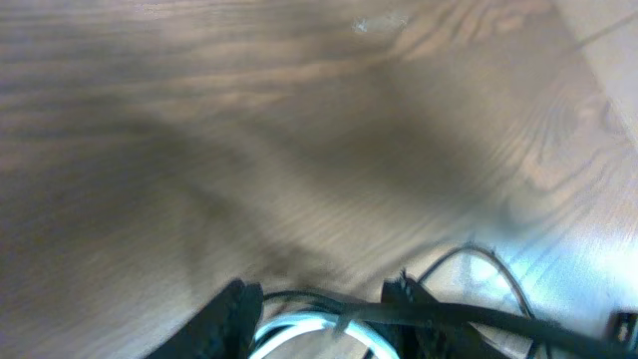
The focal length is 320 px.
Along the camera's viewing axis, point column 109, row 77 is 7.5 inches out.
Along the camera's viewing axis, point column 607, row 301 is 15.7 inches out.
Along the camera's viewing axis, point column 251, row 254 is 8.0 inches out.
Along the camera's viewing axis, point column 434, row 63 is 14.1 inches out.
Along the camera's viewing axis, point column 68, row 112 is 6.9 inches out.
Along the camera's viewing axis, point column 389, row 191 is 10.8 inches out.
